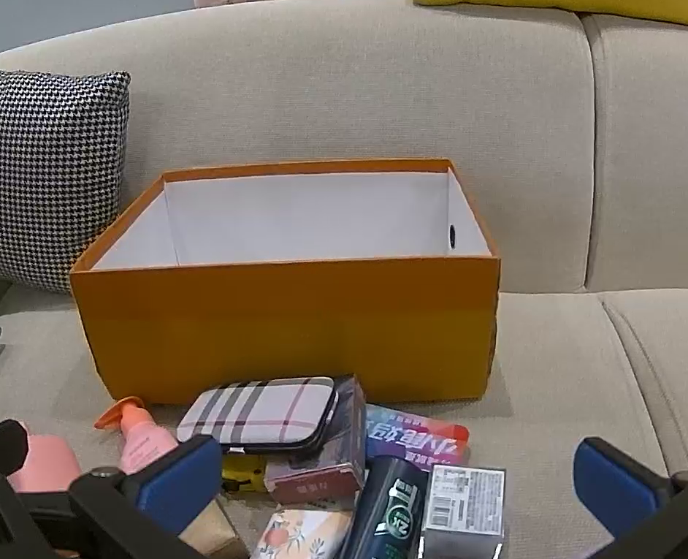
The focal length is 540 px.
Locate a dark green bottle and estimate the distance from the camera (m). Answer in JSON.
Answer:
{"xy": [398, 516], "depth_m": 0.295}

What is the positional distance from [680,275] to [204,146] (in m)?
0.54

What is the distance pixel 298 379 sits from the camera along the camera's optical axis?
0.36m

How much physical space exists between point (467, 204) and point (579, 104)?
0.21 meters

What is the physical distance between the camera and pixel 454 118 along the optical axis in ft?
1.79

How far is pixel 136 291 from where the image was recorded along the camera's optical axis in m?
0.37

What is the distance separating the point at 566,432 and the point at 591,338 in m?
0.12

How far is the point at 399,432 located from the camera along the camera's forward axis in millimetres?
344

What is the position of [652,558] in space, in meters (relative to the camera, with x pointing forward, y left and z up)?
(0.058, -0.040, -0.036)

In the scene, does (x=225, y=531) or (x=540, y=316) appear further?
(x=540, y=316)

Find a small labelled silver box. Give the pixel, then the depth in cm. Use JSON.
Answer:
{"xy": [467, 508], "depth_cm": 27.7}

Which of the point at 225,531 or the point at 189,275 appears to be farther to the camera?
the point at 189,275

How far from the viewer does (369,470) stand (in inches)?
12.63

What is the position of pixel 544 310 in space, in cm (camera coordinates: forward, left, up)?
(47.4, -17.9, -2.6)

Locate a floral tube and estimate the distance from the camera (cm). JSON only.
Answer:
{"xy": [296, 545], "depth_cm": 28.6}

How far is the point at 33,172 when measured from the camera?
0.50 m

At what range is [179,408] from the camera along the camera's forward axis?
0.41 metres

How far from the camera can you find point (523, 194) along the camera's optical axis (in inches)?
21.66

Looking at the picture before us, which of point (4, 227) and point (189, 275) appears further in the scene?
point (4, 227)

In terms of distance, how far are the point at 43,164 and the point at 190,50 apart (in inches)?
8.02
